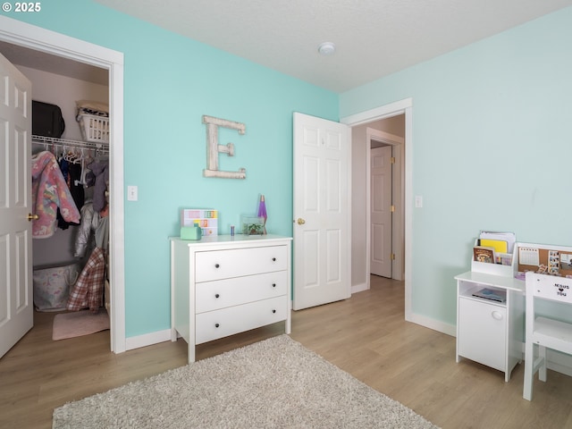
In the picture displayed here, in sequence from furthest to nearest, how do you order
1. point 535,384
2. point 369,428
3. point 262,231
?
point 262,231 > point 535,384 > point 369,428

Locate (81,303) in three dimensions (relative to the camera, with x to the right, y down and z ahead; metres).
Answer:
(-1.98, 0.86, 2.84)

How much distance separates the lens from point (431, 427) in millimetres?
1430

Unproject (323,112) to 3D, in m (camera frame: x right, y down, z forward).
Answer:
(0.44, -1.20, 3.44)

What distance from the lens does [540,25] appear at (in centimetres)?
209

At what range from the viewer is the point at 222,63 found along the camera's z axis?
8.68ft

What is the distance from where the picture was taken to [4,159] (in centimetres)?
208

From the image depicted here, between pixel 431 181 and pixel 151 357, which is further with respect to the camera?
pixel 431 181

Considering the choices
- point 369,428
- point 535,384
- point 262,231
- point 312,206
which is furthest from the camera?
point 312,206

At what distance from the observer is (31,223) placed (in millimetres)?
2555

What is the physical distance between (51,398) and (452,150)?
333cm

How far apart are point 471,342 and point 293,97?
2714 millimetres

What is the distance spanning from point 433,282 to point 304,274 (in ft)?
4.10

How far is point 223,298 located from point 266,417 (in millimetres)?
858

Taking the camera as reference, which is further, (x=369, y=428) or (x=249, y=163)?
(x=249, y=163)

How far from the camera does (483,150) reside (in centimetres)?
238

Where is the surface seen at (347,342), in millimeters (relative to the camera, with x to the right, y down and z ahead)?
(495, 1036, 2363)

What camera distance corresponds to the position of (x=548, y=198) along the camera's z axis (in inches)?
81.0

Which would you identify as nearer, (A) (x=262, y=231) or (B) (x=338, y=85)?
(A) (x=262, y=231)

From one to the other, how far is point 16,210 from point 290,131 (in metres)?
2.44

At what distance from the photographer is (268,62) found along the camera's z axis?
283 centimetres

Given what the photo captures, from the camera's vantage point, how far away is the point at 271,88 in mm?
2982

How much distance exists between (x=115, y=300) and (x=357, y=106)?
305 centimetres
